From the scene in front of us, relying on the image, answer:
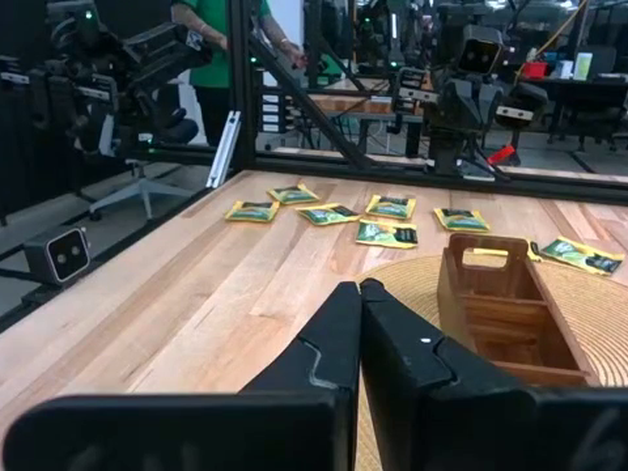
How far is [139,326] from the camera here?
380 mm

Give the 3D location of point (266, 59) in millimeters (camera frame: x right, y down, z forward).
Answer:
(-82, -304, 737)

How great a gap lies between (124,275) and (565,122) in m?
3.94

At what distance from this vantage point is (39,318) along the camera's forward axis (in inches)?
15.00

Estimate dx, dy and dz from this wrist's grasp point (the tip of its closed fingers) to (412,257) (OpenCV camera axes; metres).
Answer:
(0.102, 0.007, 0.388)

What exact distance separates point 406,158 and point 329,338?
2.514 ft

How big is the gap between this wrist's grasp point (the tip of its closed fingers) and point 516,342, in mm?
276

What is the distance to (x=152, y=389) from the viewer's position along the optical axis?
1.021 feet

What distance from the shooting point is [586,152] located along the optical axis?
3.47 meters

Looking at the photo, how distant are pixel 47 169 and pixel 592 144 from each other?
422.5cm

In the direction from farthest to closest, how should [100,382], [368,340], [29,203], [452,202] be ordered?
1. [29,203]
2. [452,202]
3. [100,382]
4. [368,340]

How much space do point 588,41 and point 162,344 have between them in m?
4.15

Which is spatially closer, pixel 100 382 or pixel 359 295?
pixel 359 295

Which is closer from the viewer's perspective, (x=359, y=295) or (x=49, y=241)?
(x=359, y=295)

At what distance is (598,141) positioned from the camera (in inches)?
145.40

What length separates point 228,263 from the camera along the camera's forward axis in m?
0.48

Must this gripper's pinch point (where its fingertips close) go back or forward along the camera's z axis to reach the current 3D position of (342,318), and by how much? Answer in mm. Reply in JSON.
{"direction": "back", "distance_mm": 26}

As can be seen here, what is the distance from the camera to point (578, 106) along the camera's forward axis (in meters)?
3.40

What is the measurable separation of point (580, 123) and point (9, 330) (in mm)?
4080

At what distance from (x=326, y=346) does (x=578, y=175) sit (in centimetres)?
83.0

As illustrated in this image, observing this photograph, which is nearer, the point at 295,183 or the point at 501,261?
the point at 501,261

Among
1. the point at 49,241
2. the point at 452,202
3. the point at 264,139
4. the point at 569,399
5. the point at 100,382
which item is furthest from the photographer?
the point at 264,139

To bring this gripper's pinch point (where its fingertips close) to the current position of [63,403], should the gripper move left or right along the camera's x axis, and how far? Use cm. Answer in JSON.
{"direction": "left", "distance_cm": 3.4}

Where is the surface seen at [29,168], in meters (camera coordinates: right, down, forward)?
(-1.537, -0.364, 2.328)

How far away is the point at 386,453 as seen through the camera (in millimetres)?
79

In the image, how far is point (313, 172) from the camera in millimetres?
789

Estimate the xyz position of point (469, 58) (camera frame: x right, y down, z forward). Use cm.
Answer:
(19.3, -22.1, 52.4)
